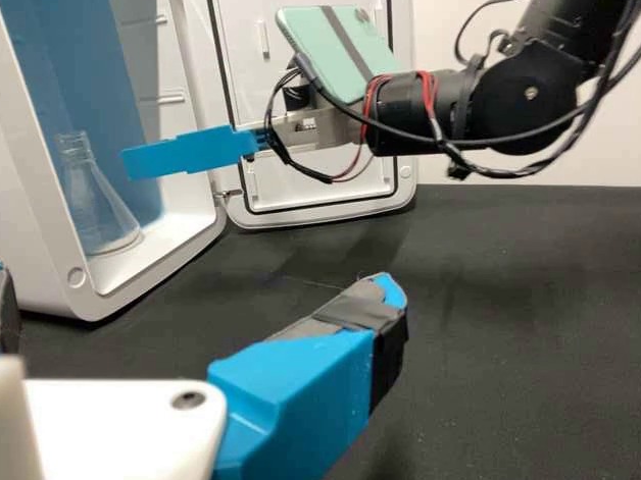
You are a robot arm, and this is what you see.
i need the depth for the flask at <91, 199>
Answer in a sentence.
It's roughly 53.1 cm from the lens.

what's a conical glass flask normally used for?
it's normally used for holding and mixing liquids in a lab.

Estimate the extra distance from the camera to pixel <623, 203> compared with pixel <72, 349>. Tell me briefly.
Something like 17.8 cm.

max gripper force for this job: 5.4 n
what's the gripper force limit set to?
5.4 n

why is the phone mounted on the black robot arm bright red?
it's not red, the phone is a pale mint green with a dark stripe.

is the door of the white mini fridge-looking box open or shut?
it's open

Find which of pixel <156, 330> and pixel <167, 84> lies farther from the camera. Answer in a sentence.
Pixel <167, 84> is deeper.

